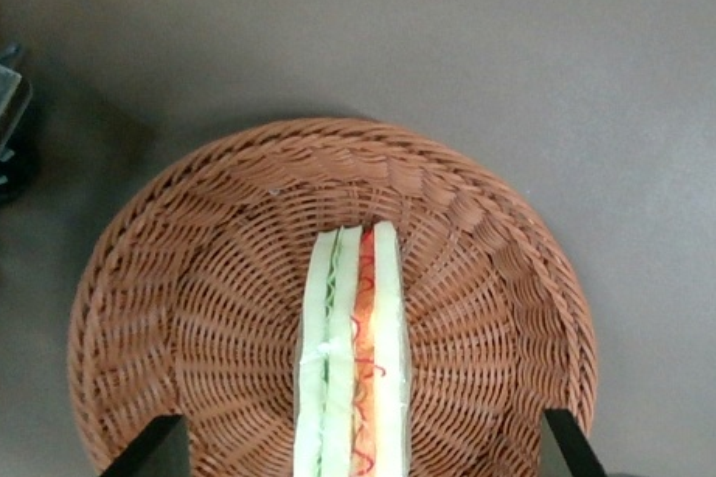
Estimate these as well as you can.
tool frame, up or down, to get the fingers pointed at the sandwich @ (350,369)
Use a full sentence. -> To aim directly at the sandwich @ (350,369), the end effector must shift, in its own frame, down.
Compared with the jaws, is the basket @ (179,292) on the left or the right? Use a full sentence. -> The basket @ (179,292) is positioned to the gripper's left.
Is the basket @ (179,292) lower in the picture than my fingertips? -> No.
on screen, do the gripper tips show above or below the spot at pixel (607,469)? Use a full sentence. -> In the frame, the gripper tips are above the spot at pixel (607,469).
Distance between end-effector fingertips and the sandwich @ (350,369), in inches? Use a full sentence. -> From the end effector fingertips to the sandwich @ (350,369) it is 5.3 inches.
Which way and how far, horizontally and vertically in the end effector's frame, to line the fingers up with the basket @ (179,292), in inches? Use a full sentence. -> To line the gripper up with the basket @ (179,292) in its own frame, it should move 5.9 inches left and 0.9 inches down.
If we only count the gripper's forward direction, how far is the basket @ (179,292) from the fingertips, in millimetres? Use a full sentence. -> For the fingertips to be even with the basket @ (179,292), the arm must advance 200 millimetres.
